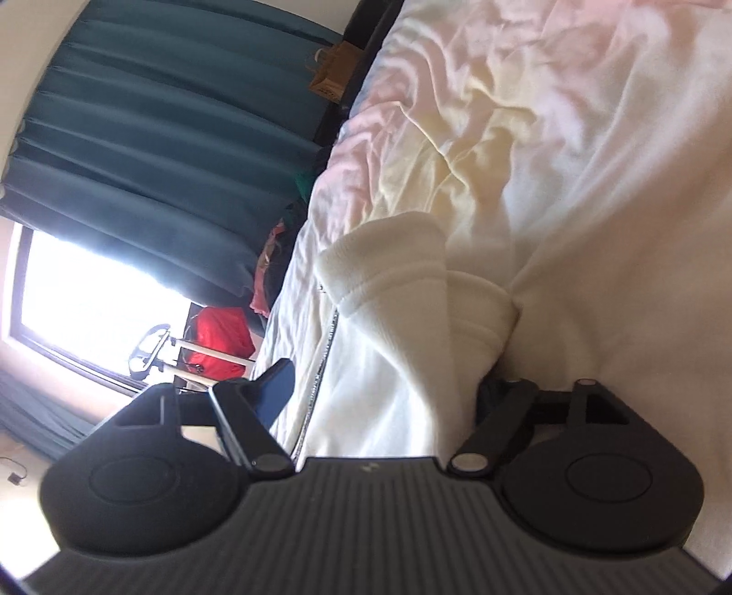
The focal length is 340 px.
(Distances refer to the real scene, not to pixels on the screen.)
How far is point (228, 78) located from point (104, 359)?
178.7 centimetres

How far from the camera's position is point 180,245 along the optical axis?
1452 millimetres

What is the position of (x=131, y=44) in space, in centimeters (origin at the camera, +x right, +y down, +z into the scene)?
(-131.7, -131.1, 114.1)

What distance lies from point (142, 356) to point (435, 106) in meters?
1.301

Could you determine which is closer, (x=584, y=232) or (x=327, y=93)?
(x=584, y=232)

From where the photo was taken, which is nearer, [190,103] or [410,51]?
[410,51]

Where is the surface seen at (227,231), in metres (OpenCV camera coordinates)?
(-0.693, -0.254, 1.518)

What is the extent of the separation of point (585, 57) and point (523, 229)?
0.114m

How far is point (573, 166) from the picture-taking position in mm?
131

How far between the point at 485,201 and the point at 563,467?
0.172 m

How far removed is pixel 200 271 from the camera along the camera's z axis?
58.87 inches

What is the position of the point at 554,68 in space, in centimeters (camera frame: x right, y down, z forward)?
(11.2, -13.3, 15.6)

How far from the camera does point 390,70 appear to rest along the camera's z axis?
0.487 meters

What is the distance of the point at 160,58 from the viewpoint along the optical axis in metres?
1.237

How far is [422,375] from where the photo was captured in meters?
0.111

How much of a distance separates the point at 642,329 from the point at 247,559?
11.5 centimetres

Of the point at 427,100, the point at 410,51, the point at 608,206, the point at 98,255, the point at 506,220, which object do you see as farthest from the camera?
the point at 98,255

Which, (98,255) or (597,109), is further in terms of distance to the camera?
(98,255)

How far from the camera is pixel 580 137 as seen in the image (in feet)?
0.426

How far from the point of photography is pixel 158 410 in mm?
73

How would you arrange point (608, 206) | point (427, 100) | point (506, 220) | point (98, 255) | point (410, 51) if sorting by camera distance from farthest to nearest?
1. point (98, 255)
2. point (410, 51)
3. point (427, 100)
4. point (506, 220)
5. point (608, 206)

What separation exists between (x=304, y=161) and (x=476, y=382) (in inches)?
65.01

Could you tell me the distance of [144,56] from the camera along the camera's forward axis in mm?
1196
